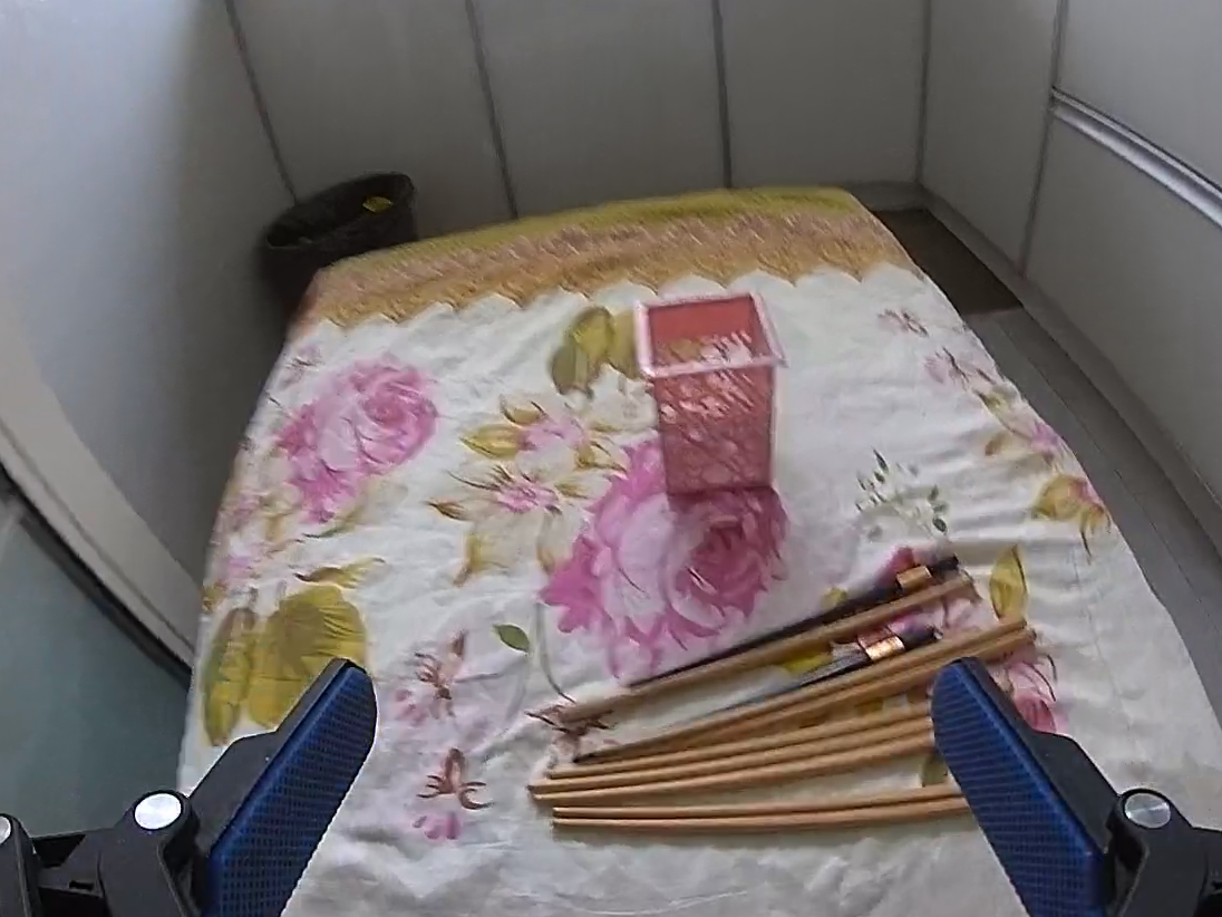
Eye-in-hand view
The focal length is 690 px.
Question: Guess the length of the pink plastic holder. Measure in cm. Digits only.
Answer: 11.9

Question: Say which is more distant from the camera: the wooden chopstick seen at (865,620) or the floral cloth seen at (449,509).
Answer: floral cloth

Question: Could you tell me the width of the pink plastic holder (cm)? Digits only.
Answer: 6.7

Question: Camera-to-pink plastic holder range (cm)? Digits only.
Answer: 39.7

